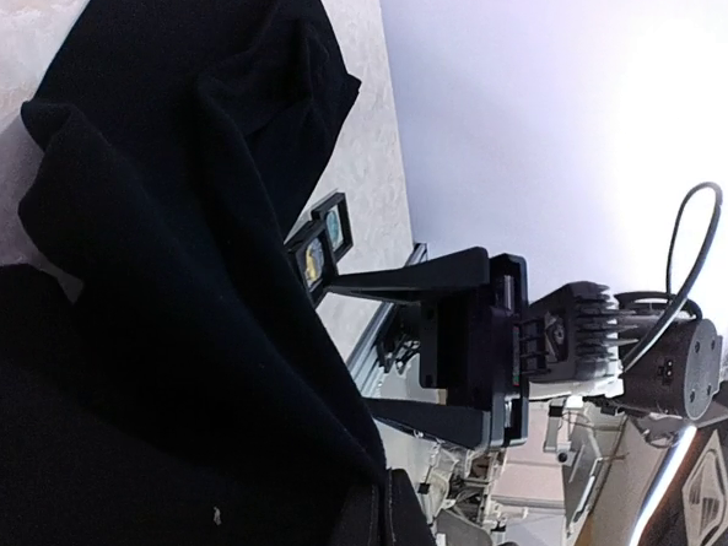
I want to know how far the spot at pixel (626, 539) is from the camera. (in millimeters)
Approximately 3660 mm.
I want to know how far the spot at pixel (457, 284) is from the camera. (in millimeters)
Approximately 207 mm.
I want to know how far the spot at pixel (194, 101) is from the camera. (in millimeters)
Approximately 266 mm.
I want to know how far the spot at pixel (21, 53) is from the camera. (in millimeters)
Approximately 151 mm.
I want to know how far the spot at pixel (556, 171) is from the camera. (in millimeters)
Approximately 698 mm.
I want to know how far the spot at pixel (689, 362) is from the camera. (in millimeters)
Approximately 178 mm.
